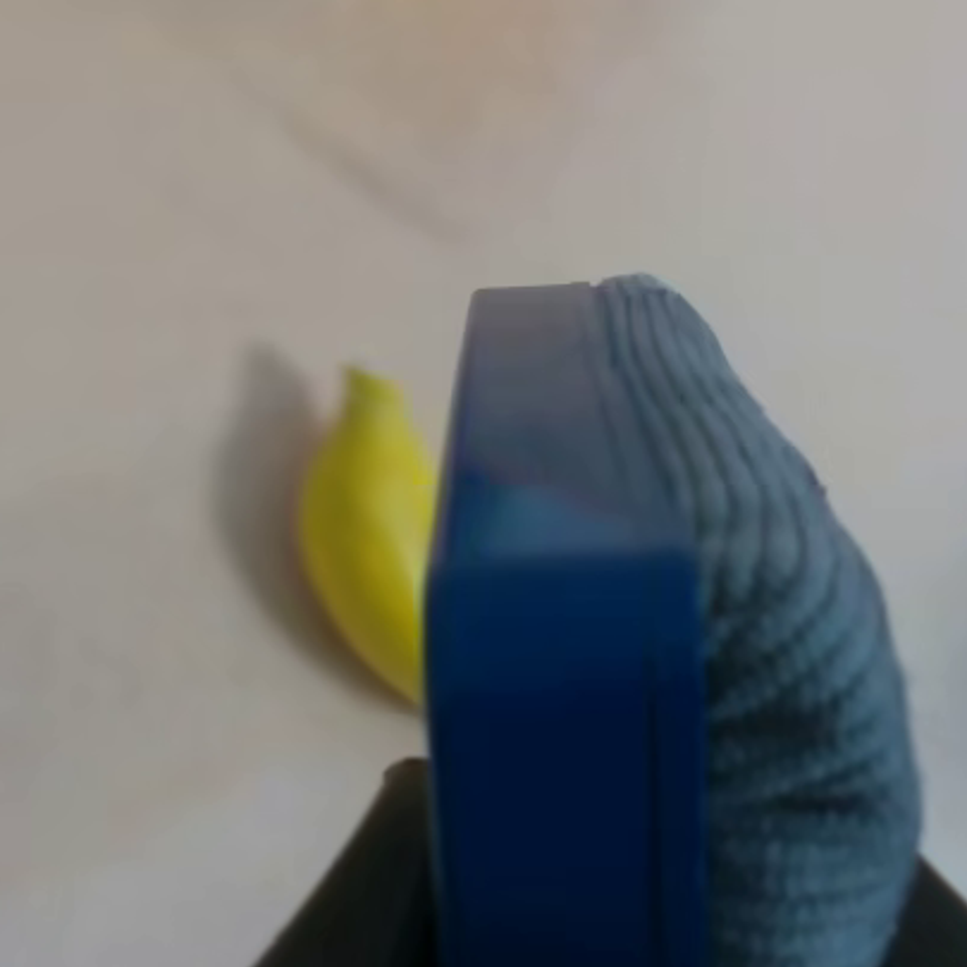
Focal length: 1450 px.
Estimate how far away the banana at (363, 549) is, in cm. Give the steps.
Real size ≈ 5.9 cm
Endpoints: (356, 656), (376, 372)
Apparent size = sqrt((376 - 356)^2 + (656 - 372)^2) = 285 px
Distance from the camera = focal length * real size / apparent size = 1450 * 5.9 / 285 = 30.0 cm
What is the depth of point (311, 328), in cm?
30.6
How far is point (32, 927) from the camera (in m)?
0.278
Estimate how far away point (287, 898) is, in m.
0.310
